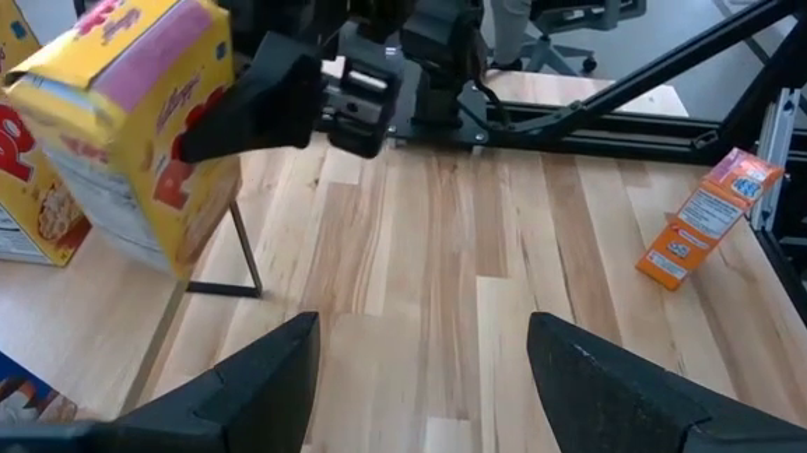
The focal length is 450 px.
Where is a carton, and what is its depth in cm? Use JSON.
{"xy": [111, 91], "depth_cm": 14.2}
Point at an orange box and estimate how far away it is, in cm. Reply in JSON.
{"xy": [741, 176], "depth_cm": 37.1}
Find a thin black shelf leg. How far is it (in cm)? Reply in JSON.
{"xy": [228, 287], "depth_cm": 42.7}
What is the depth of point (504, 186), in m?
0.532
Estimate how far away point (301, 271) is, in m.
0.444
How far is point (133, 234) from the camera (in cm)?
20.4
